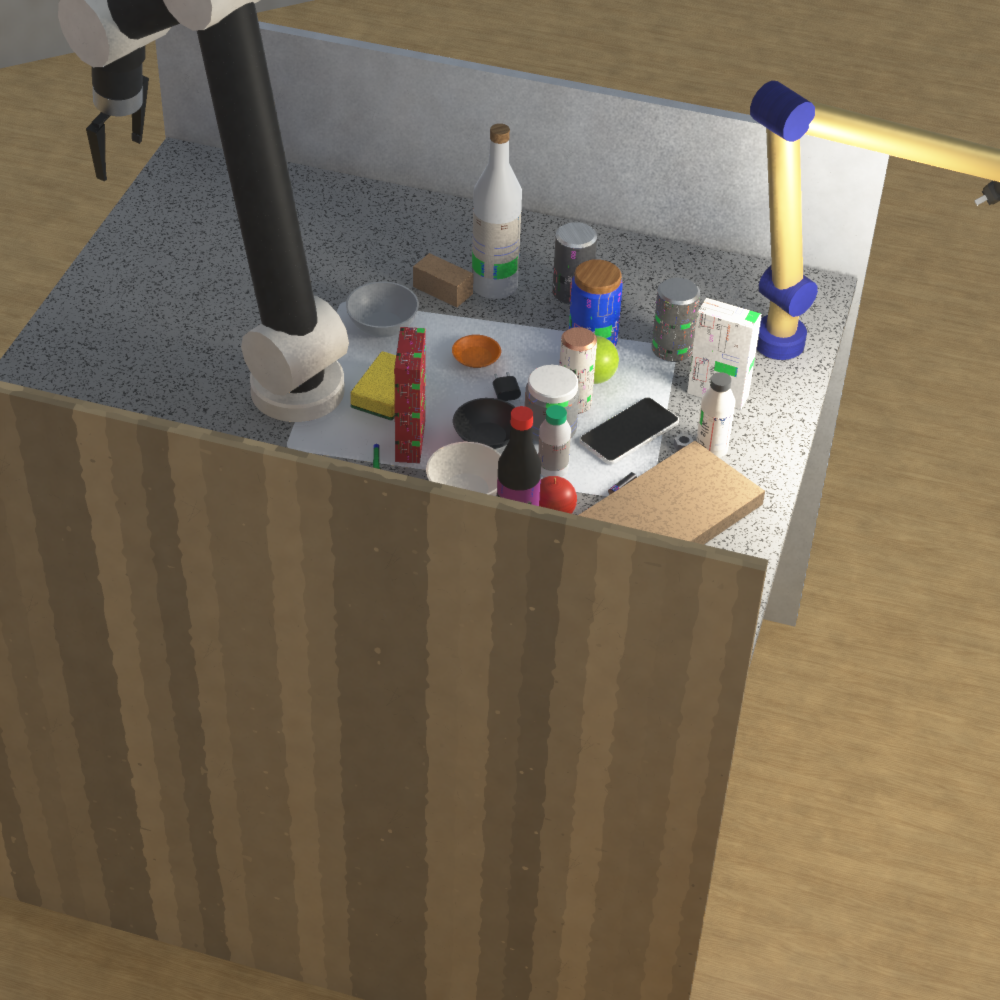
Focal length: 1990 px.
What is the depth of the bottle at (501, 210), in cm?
313.3
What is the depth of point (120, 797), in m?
3.107
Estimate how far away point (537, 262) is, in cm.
330.5
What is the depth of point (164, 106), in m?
3.509
